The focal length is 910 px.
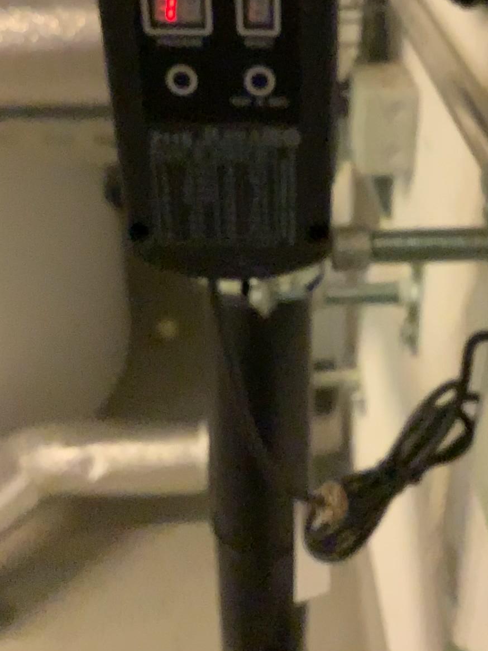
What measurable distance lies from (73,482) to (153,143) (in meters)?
1.00

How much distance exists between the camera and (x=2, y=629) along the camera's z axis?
125 cm

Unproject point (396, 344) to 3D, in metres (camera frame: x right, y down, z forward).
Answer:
(0.16, 0.02, 0.94)

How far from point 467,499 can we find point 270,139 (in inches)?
16.9

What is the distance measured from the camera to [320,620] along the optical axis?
1237 millimetres

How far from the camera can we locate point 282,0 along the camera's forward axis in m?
0.26

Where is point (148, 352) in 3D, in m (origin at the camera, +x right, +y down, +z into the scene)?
(-0.18, 0.05, 1.77)

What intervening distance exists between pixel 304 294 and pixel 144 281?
3.77 ft

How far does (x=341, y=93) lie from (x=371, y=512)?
0.77 ft

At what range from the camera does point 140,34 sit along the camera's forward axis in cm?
27

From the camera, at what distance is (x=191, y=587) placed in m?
1.30

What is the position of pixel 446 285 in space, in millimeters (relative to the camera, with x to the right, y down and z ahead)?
(157, -30, 701)

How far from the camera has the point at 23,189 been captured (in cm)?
125

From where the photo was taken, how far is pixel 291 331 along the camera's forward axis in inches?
19.6

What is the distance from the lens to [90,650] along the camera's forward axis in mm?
1216

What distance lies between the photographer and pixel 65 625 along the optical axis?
1.25 metres
